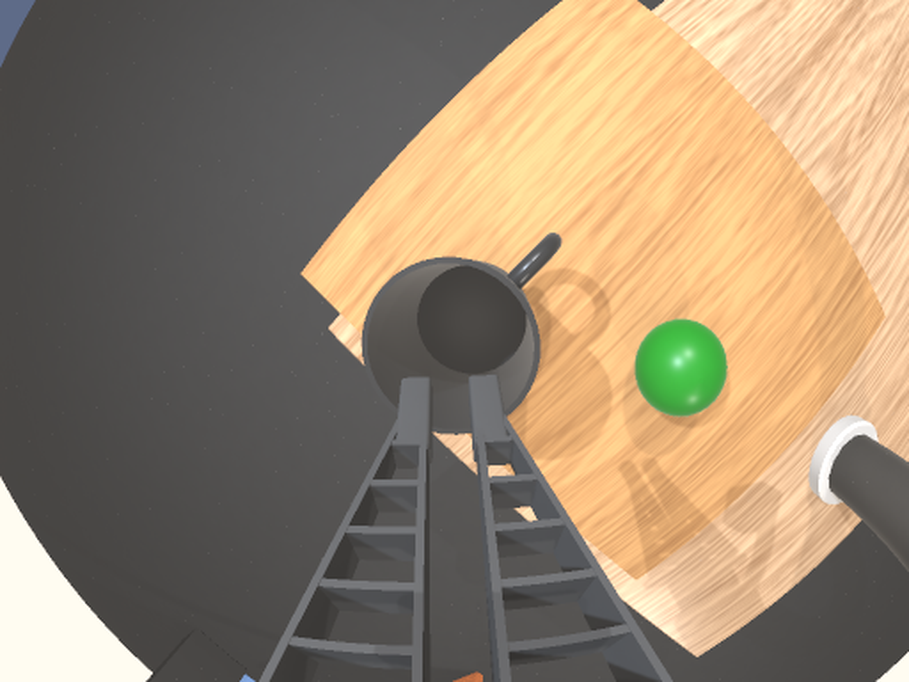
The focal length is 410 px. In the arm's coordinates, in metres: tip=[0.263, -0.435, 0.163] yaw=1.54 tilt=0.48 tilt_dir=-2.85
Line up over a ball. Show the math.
Ball: pixel (680, 368)
Spot straight below the gripper: (490, 310)
Gap right in the image ≈ 0.120 m
Gap up in the image ≈ -0.028 m
Image right, in the arm's axes = (cos(yaw), sin(yaw)) = (cos(1.54), sin(1.54)) = (0.031, 1.000)
Image up, in the arm's axes = (-sin(yaw), cos(yaw)) = (-1.000, 0.031)
Move = gap right × image right + gap up × image up = 0.120 × (0.031, 1.000) + (-0.028) × (-1.000, 0.031) = (0.032, 0.119) m
New position = tip + move = (0.263, -0.435) + (0.032, 0.119) = (0.295, -0.316) m
Length of the move = √(0.032² + 0.119²) = 0.123 m
Lined up already (within 0.02 m)? 0.123 ≥ 0.02, so no
